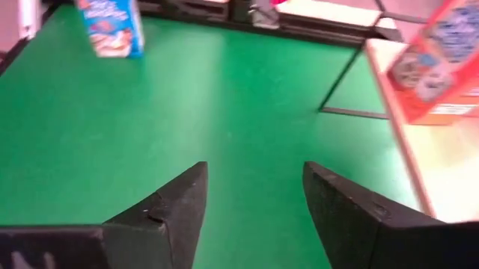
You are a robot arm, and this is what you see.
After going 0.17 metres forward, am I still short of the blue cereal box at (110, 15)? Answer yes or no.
Yes.
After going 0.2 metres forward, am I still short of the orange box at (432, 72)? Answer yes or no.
No.
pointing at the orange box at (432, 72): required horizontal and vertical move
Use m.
0.156 metres right, 0.033 metres up.
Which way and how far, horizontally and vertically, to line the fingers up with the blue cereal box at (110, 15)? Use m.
0.206 metres left, 0.096 metres up.
